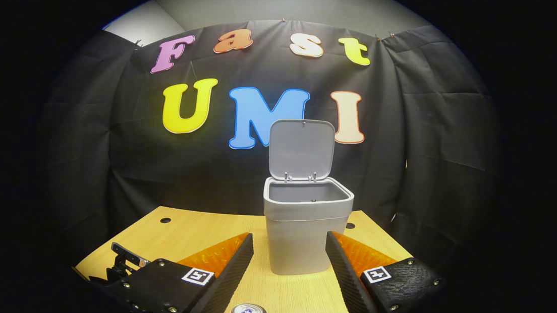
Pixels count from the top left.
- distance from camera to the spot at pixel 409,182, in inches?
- 25.3 inches
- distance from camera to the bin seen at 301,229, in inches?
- 11.6 inches
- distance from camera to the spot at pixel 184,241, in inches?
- 17.1 inches
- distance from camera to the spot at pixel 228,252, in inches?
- 3.9 inches
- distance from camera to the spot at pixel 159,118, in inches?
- 24.3 inches
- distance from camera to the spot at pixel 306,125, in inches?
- 17.2 inches
